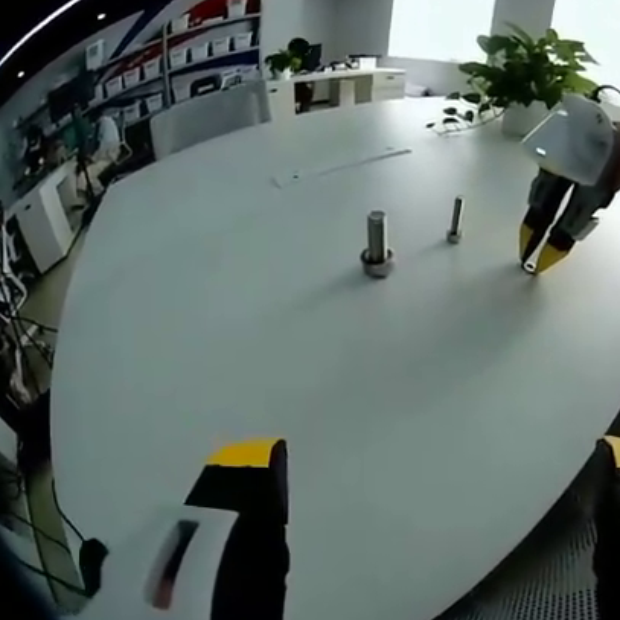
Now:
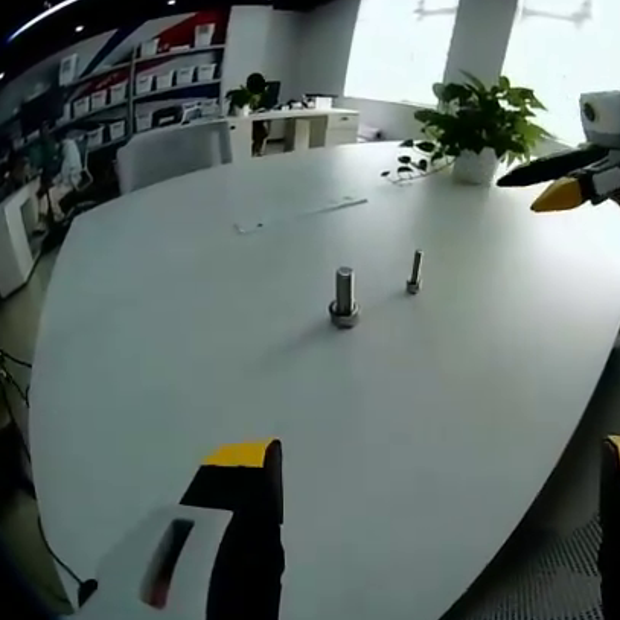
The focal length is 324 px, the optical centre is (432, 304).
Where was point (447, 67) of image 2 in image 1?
[493, 24]
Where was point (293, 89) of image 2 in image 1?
[335, 50]
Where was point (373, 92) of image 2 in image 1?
[419, 51]
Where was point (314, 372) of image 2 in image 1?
[341, 324]
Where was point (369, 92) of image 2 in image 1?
[414, 51]
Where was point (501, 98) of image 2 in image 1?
[550, 51]
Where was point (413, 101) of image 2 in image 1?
[461, 60]
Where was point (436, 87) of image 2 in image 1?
[481, 39]
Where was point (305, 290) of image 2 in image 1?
[339, 239]
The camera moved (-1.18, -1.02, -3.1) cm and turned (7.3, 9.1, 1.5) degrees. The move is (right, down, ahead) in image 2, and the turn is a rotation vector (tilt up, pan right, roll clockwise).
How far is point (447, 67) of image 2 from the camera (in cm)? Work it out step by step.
In image 1: (493, 24)
Lens distortion: too large to triangulate
Depth by eye ≈ 278.6 cm
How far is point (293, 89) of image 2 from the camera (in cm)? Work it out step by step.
In image 1: (335, 50)
Lens distortion: too large to triangulate
Depth by eye ≈ 442.0 cm
